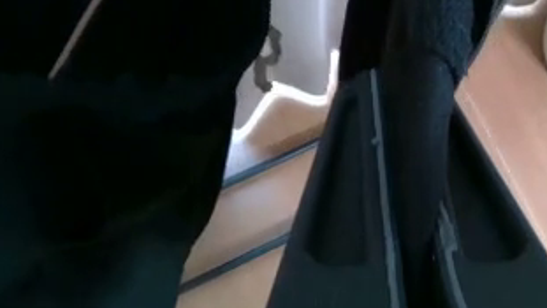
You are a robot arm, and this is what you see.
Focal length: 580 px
The actual distance between the surface at (14, 145) and the surface at (275, 220) is close to 1.0 metres.
Of the surface at (76, 259) and the surface at (540, 115), the lower depth value goes to the surface at (76, 259).
The surface at (275, 220) appears at a camera distance of 1.2 metres.
The surface at (76, 259) and the surface at (182, 291) sit about 0.9 metres from each other.
The surface at (540, 115) and the surface at (280, 125) are 0.6 metres apart.
